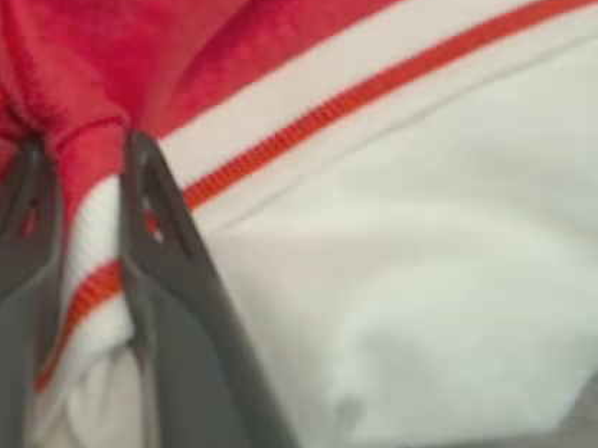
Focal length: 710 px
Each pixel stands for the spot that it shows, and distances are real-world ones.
| Euclidean distance pixel <222, 340> to pixel <543, 54> | 6 cm |
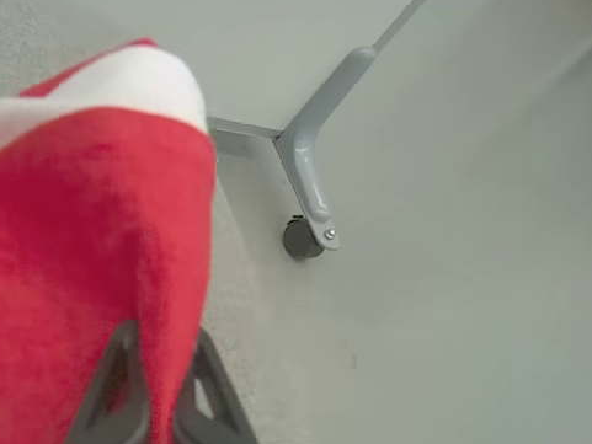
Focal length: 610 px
| Euclidean distance pixel <334, 26> to pixel <283, 12> | 8 cm |
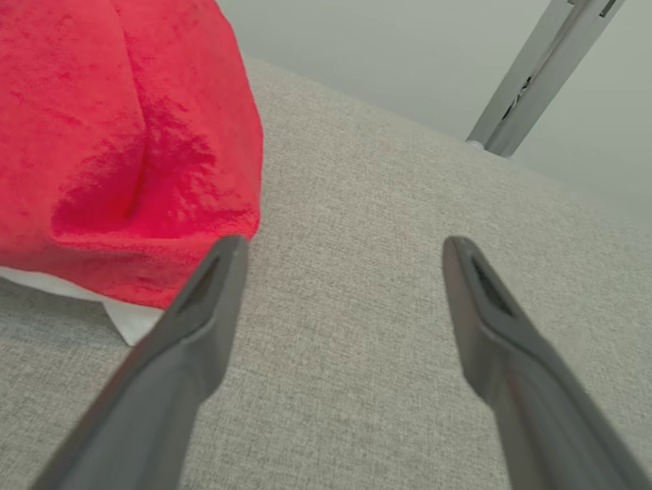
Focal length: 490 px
| Euclidean distance pixel <6, 348> to pixel <5, 435> | 3 cm |
